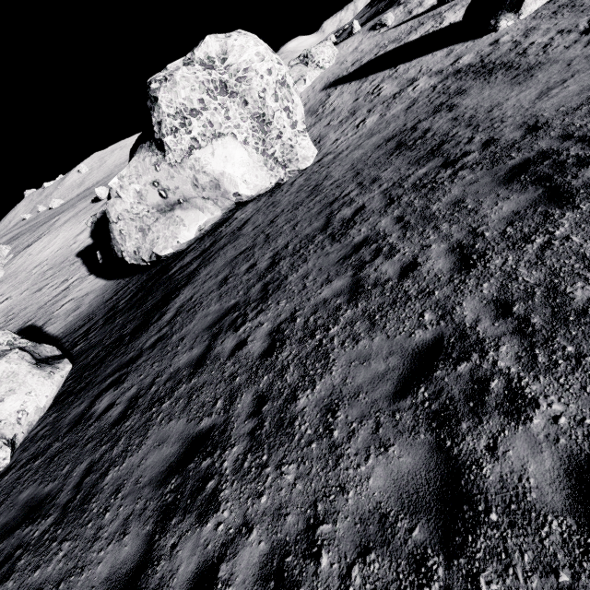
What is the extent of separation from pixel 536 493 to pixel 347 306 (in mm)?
3911

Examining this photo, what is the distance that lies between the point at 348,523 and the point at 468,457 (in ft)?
4.76

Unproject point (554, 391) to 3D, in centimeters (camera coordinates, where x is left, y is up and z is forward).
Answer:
(-282, -105, 320)

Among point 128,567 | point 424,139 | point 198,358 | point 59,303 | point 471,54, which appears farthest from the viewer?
point 59,303

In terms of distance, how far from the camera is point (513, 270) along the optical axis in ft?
15.5

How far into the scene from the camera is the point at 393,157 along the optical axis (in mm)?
11727

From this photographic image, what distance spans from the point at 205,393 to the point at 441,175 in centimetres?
860

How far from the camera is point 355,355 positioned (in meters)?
4.95

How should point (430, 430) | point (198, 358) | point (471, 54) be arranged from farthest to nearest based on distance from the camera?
point (471, 54), point (198, 358), point (430, 430)

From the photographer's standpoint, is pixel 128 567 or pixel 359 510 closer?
pixel 359 510

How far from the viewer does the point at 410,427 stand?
3.62 meters

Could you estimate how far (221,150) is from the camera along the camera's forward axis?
1433cm

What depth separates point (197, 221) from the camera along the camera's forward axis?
1594cm

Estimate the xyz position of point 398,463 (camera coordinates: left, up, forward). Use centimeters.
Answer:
(-119, -193, 338)

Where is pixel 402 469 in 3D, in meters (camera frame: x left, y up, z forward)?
(-1.21, -1.96, 3.31)

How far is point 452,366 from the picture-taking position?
398 centimetres

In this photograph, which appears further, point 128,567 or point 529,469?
point 128,567

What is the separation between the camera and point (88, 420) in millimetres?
7781

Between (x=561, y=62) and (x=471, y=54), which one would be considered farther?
(x=471, y=54)

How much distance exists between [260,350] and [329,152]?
14.7 m

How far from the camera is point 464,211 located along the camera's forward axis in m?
6.64

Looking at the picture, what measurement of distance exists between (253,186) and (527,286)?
13.3 m

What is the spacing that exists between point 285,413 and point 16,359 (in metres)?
10.5
